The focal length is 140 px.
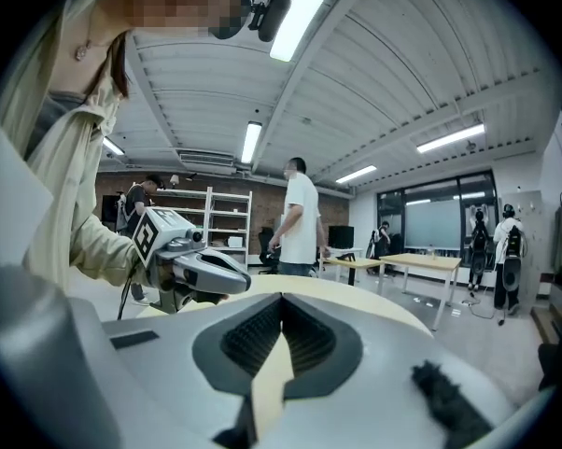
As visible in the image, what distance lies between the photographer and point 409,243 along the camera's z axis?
3.293m

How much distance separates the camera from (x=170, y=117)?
178.7cm

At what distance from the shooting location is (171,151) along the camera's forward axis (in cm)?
285.5

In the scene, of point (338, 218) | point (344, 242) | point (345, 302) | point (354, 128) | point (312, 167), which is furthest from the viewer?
point (338, 218)

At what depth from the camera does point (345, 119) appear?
189.6 cm

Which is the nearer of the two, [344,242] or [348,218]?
[344,242]

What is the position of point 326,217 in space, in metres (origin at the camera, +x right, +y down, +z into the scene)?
(1.618, -0.234, 4.888)

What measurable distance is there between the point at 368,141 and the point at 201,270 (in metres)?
3.338

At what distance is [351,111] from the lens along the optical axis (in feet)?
5.635

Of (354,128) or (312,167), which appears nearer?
(354,128)

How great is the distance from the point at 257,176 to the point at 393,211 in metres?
4.365

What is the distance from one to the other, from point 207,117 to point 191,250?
2.838m

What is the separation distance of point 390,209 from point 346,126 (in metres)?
3.246

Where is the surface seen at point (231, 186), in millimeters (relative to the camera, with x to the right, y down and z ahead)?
(-1459, -1118, 3918)

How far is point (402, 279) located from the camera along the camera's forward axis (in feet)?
9.042

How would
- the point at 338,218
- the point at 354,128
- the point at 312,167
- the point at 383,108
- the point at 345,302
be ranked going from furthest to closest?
1. the point at 338,218
2. the point at 312,167
3. the point at 354,128
4. the point at 383,108
5. the point at 345,302

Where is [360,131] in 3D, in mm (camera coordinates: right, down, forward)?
(1461, -1723, 2104)

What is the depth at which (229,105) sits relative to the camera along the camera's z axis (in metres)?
1.746

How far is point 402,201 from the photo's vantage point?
350.4 cm

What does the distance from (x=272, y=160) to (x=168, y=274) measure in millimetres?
3771

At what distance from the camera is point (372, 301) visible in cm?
55.5

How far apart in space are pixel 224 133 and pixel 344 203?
464.1 centimetres
